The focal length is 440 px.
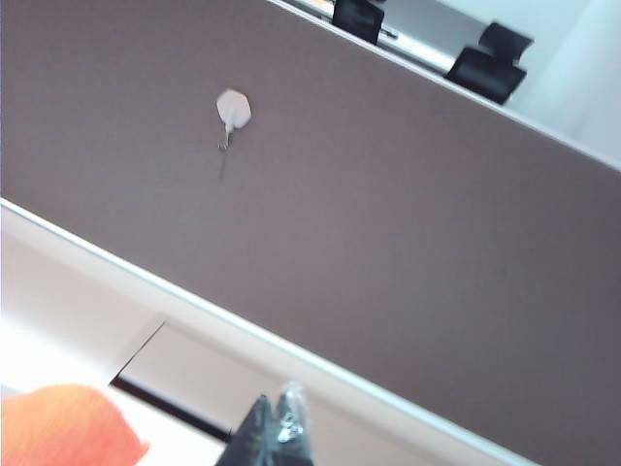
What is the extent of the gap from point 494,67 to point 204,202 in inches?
95.37

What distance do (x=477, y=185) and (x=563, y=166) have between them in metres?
0.06

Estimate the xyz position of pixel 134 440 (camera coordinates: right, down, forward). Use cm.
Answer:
(-8.8, 10.1, 21.5)

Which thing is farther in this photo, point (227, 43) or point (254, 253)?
point (254, 253)

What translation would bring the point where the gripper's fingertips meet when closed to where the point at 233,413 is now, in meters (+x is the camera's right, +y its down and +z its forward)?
(-0.073, 0.143, 0.345)

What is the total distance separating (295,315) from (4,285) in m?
0.30

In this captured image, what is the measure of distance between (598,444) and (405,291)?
0.876ft

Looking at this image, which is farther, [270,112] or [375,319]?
[375,319]

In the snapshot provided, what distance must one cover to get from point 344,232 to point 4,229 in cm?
40.3

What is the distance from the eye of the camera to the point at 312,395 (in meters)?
0.49

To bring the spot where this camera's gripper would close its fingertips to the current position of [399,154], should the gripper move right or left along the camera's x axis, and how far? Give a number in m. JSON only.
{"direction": "right", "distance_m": 0.078}

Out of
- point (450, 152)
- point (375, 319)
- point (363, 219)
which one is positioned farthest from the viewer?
point (375, 319)

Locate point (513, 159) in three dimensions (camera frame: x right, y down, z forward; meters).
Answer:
(0.154, -0.056, 0.345)

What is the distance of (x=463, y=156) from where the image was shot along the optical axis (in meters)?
0.35

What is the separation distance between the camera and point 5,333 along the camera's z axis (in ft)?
1.37

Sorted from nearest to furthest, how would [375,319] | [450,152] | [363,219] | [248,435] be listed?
[248,435] → [450,152] → [363,219] → [375,319]

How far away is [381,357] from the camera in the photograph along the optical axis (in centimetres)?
48.4

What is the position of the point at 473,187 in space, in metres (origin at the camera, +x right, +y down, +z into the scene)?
(0.129, -0.036, 0.364)

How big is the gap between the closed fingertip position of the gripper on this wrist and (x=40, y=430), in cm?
13.6

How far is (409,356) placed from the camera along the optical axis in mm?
472

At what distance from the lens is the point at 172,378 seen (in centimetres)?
44.7

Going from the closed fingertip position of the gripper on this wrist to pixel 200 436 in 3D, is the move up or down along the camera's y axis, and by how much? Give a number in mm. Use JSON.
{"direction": "down", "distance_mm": 152}

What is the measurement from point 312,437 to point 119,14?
432 millimetres

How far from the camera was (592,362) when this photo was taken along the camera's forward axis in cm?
41.5

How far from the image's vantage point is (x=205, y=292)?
509 millimetres

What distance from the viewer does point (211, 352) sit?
0.49 meters

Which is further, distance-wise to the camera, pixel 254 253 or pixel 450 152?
pixel 254 253
